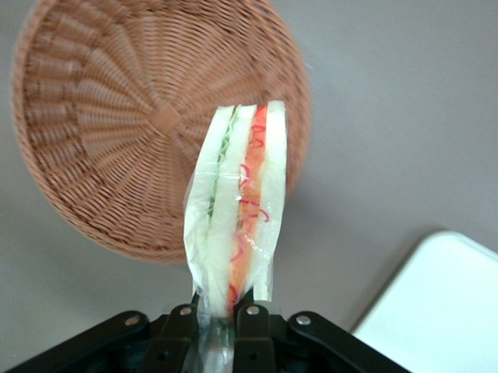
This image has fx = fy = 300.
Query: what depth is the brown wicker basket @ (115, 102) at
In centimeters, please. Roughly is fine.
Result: 33
